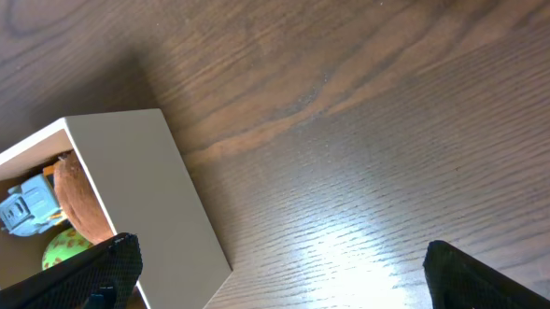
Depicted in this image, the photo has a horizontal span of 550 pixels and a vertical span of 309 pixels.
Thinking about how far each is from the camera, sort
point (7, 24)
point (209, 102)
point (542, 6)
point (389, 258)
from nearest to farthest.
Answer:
point (542, 6) < point (389, 258) < point (209, 102) < point (7, 24)

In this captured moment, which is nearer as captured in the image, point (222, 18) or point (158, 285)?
point (158, 285)

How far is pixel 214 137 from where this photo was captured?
29.6cm

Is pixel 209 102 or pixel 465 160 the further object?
pixel 209 102

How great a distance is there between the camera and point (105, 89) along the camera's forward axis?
1.071 ft

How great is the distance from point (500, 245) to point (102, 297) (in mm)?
272

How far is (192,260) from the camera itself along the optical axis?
0.908 feet

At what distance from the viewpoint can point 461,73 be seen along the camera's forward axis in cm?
22.0

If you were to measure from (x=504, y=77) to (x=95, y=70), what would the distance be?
0.378m

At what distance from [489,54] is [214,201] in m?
0.266

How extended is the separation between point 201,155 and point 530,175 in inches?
10.90

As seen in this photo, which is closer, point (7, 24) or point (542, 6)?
point (542, 6)

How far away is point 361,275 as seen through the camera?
0.275m

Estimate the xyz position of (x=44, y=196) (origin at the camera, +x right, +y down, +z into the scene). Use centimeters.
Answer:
(-21.8, 4.0, 28.8)

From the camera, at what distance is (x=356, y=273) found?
27.7 cm

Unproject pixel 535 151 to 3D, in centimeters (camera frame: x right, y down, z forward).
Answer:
(18.9, -0.2, 21.4)

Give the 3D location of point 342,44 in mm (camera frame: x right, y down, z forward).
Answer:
(55, -89, 243)

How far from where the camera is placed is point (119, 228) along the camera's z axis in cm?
22.3

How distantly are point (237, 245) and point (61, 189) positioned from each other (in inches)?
6.42

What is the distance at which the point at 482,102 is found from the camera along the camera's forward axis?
0.219 meters

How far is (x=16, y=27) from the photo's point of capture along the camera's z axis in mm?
349

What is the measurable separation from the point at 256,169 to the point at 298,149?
46 millimetres

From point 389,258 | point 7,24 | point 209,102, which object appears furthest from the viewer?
point 7,24
